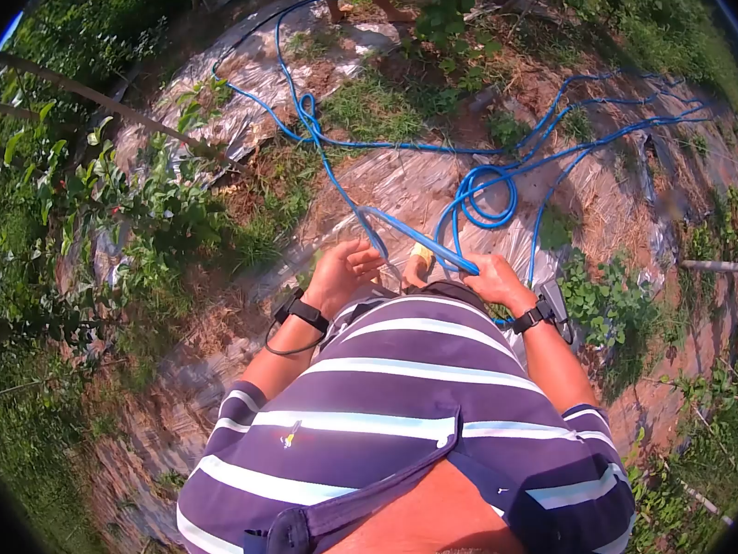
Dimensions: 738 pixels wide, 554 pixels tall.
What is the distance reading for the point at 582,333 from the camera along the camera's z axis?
3.901 feet

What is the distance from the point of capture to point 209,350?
1.418m

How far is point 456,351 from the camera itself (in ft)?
0.936

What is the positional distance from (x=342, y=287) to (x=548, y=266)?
47.66 inches

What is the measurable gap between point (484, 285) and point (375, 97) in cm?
124.7

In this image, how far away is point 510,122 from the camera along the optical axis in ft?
3.735

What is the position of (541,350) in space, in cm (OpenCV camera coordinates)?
(26.5, 11.7, 37.3)

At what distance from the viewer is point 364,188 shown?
128.0cm

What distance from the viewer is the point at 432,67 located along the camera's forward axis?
1217mm

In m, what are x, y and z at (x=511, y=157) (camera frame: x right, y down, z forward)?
(0.744, -0.622, 1.268)

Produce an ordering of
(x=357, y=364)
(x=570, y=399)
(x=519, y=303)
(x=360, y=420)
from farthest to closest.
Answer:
1. (x=519, y=303)
2. (x=570, y=399)
3. (x=357, y=364)
4. (x=360, y=420)

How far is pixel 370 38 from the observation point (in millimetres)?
1255

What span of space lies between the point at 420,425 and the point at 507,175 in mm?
1409

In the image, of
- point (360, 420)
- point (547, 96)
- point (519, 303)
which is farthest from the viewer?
point (547, 96)

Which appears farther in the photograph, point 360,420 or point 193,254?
point 193,254

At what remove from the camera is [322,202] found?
131.0 cm

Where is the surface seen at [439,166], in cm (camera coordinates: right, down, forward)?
(33.8, -53.1, 128.1)

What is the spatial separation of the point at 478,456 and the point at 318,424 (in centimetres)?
12.4

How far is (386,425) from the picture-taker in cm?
19.4

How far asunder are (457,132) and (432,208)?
455 millimetres

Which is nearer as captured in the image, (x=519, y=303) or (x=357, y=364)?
(x=357, y=364)

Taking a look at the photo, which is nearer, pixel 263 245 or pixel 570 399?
pixel 570 399

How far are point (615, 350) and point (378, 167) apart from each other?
68.51 inches
